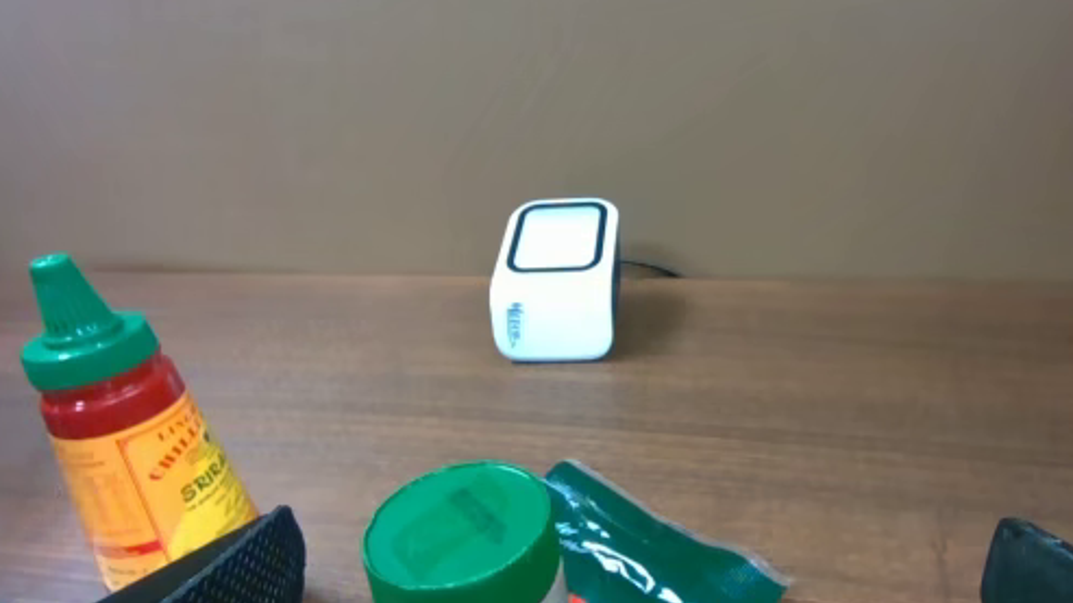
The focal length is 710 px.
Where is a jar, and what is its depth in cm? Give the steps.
Position in the image: (460, 547)
Edge pixels: (374, 599), (560, 566)
Span in the image = sqrt((560 - 374)^2 + (599 - 566)^2) = 189 px
True span ≈ 6.0 cm
Depth = focal length * true span / span in the image = 710 * 6.0 / 189 = 22.5 cm
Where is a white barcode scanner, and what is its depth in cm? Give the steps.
Position in the image: (556, 262)
Edge pixels: (492, 279), (617, 279)
Span in the image = 617 - 492 = 125 px
True span ≈ 9.1 cm
Depth = focal length * true span / span in the image = 710 * 9.1 / 125 = 51.7 cm
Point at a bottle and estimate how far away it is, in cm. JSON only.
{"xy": [159, 497], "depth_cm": 27.0}
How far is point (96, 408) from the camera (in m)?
0.251
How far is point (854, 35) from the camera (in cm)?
53.4
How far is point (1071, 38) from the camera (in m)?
0.507
